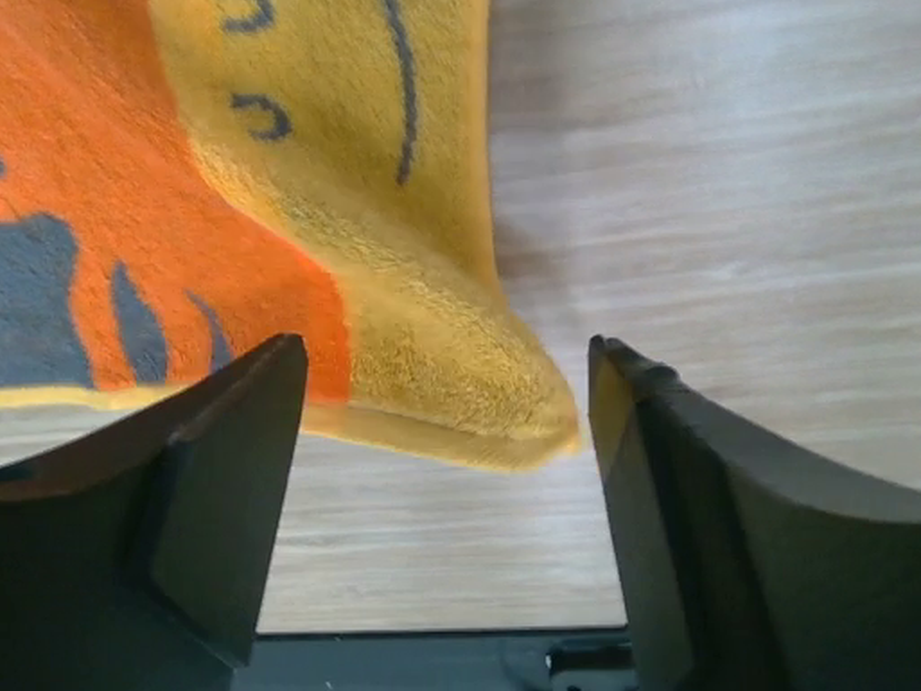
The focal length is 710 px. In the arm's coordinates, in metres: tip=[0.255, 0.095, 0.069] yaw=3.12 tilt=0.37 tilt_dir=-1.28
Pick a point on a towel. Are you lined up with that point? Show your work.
Towel: pixel (184, 72)
Where the gripper would land: (465, 248)
Error right in the picture ≈ -0.073 m
Error up in the picture ≈ 0.043 m
Picture right, in the arm's axes = (cos(yaw), sin(yaw)) = (cos(3.12), sin(3.12)) = (-1.000, 0.022)
Picture up, in the arm's axes = (-sin(yaw), cos(yaw)) = (-0.022, -1.000)
Move = error right · picture right + error up · picture up = -0.073 · (-1.000, 0.022) + 0.043 · (-0.022, -1.000) = (0.072, -0.045) m
Goal = tip + move = (0.255, 0.095) + (0.072, -0.045) = (0.327, 0.050) m
Distance to move = √(0.072² + (-0.045)²) = 0.085 m
Lined up (within 0.02 m)? 0.085 ≥ 0.02, so no
